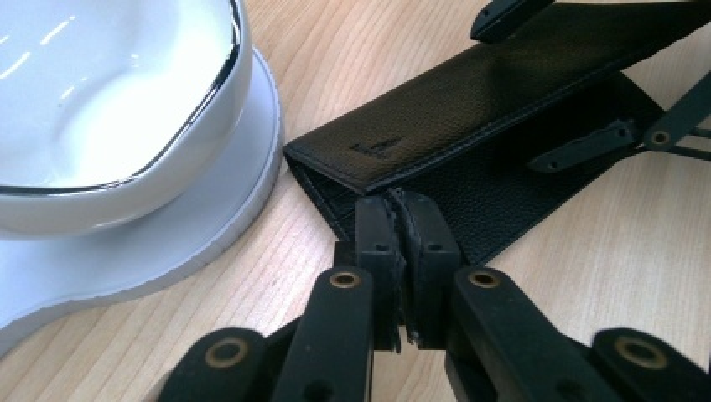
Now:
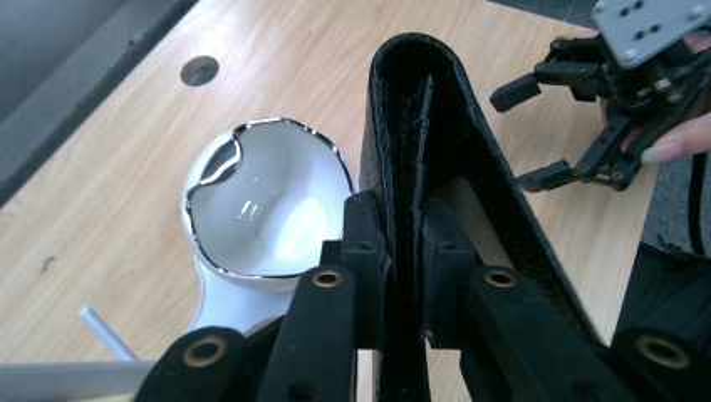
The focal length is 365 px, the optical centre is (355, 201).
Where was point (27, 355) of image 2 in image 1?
out of view
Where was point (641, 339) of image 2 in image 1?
on the gripper
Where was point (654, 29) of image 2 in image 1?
out of view
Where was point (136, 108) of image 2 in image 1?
out of view
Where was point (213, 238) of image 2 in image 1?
out of view
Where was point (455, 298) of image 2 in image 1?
on the gripper
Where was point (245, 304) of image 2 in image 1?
[10, 273]
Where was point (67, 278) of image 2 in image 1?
out of view
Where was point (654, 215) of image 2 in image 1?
hidden
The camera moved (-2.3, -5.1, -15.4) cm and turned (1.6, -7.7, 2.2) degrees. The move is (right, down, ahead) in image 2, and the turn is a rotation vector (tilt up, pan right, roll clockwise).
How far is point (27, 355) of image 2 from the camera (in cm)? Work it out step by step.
Match in image 1: out of view, so can't triangulate
Estimated depth ~ 33.2 cm
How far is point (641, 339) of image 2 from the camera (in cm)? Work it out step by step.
Match in image 1: it moves with the camera, so can't triangulate
Estimated depth ~ 6.0 cm
